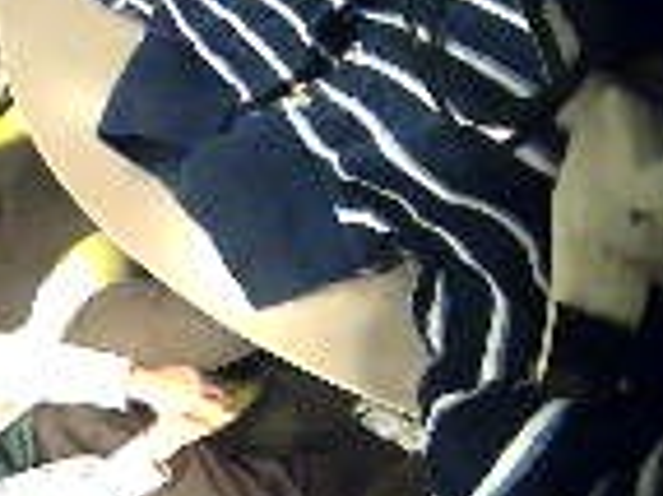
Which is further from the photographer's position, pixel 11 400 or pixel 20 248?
pixel 20 248

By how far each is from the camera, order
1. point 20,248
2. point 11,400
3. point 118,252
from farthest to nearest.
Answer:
point 20,248
point 118,252
point 11,400

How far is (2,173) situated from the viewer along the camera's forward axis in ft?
3.923

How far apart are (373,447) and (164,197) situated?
2.194ft

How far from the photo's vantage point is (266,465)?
1.714 feet

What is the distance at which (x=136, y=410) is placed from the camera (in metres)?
0.477

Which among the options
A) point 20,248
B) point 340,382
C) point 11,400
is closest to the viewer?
point 340,382

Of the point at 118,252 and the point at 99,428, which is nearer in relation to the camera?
the point at 99,428

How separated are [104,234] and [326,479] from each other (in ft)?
2.151

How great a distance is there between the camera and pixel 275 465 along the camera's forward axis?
0.526 metres

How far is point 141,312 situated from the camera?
0.491m

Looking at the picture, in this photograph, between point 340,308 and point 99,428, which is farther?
point 99,428

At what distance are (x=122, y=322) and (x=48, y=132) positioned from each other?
0.331 metres

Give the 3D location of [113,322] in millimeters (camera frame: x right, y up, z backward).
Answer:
(-337, -100, -476)

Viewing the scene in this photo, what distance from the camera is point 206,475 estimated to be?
0.452 m

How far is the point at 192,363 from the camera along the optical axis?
515 millimetres

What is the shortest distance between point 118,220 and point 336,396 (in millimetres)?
897

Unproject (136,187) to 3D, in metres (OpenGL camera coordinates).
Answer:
(-0.139, 0.055, -0.249)

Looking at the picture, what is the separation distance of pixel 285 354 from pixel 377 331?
0.205 feet

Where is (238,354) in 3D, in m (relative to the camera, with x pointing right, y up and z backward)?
(-0.139, -0.164, -0.529)

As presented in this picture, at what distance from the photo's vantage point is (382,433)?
0.804 m

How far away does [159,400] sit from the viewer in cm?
45.8

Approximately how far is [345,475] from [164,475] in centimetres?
33.6
